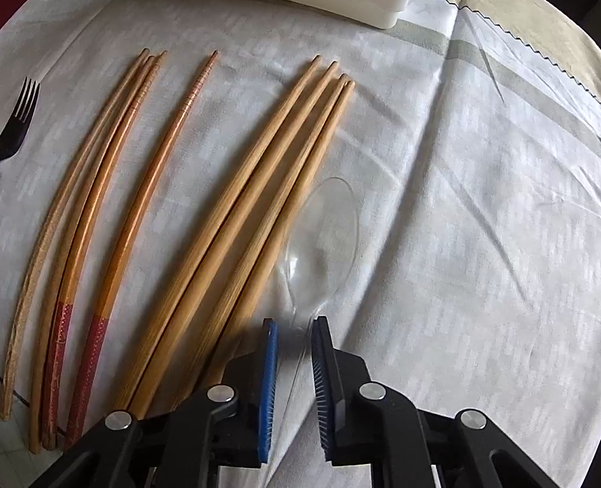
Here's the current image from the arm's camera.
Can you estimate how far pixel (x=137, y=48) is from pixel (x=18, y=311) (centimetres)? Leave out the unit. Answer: 16.6
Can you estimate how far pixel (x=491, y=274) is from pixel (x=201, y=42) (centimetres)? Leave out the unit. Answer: 19.8
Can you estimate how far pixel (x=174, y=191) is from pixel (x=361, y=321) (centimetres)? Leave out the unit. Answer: 9.9
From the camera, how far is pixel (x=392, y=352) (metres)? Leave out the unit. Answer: 0.128
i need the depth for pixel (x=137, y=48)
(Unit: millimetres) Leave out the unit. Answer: 158
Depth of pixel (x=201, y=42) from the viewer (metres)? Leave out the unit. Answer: 0.159
